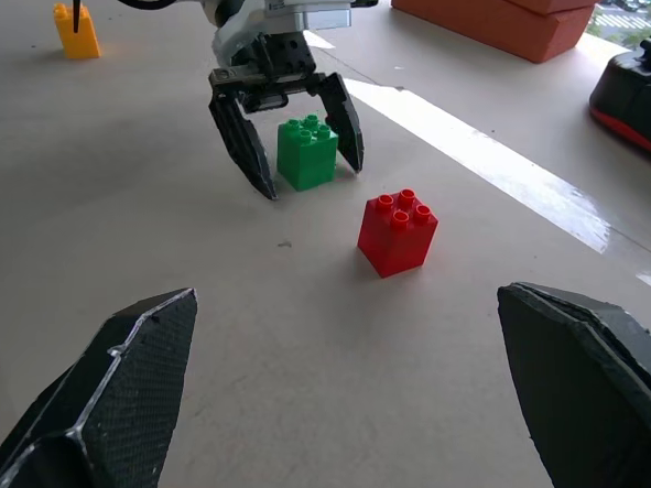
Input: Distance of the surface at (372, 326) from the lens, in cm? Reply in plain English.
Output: The distance from the camera to the surface at (372, 326) is 22.7 cm.
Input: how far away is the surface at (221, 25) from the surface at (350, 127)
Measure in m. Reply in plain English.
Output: The real-world distance between the surface at (350, 127) and the surface at (221, 25) is approximately 0.113 m.
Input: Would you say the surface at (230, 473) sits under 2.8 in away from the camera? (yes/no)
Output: no
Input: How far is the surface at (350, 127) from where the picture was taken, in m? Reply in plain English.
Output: The surface at (350, 127) is at a depth of 0.312 m.
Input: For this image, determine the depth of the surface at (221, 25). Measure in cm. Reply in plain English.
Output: Measured from the camera, the surface at (221, 25) is 29.9 cm away.
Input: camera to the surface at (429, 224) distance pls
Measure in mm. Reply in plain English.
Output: Measured from the camera, the surface at (429, 224) is 240 mm away.
